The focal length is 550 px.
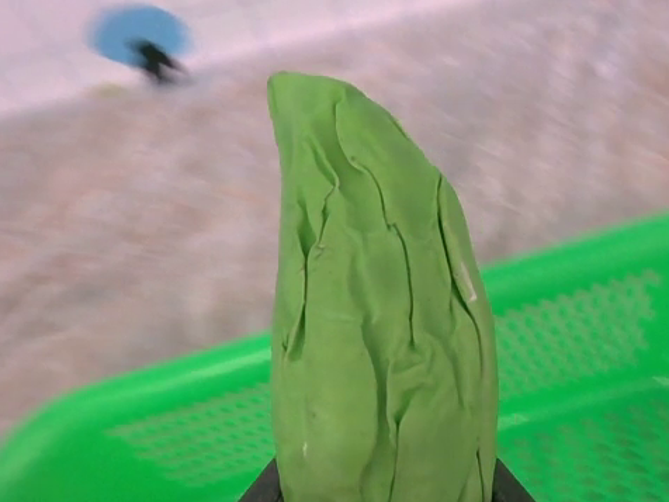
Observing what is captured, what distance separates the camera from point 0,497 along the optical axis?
231 mm

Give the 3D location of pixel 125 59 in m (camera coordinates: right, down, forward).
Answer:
(-0.199, -0.183, 0.550)

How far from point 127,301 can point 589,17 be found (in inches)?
16.06

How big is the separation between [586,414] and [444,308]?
0.234 metres

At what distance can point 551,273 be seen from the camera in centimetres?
20.9

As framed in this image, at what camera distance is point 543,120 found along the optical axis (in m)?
0.379

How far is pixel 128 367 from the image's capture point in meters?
0.362

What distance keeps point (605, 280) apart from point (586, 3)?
31.8 centimetres

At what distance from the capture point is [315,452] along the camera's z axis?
67 millimetres

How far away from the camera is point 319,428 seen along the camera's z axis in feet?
0.220

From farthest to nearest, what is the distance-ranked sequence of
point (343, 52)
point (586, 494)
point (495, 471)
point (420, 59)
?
point (343, 52), point (420, 59), point (586, 494), point (495, 471)

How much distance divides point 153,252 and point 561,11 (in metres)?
0.368

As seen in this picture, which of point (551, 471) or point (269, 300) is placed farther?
point (269, 300)

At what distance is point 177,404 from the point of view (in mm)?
235

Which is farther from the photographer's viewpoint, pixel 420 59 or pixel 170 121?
pixel 170 121

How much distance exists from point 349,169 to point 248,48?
49.8 cm

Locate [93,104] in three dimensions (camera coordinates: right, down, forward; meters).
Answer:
(-0.228, -0.138, 0.544)

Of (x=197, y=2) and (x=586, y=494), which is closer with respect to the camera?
(x=586, y=494)

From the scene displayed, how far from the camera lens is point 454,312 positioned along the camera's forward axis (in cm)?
7.1

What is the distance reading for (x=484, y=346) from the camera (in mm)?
71

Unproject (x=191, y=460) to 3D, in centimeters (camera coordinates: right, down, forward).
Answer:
(-6.8, 10.1, 26.4)

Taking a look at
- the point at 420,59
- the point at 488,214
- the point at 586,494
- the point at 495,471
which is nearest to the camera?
the point at 495,471

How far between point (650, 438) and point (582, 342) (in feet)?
0.212
